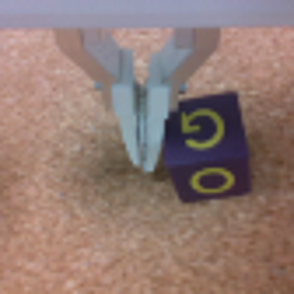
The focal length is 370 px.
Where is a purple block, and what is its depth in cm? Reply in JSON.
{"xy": [208, 152], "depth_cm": 14.6}
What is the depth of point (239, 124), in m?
0.149
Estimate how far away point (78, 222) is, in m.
0.190
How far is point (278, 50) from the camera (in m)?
0.216
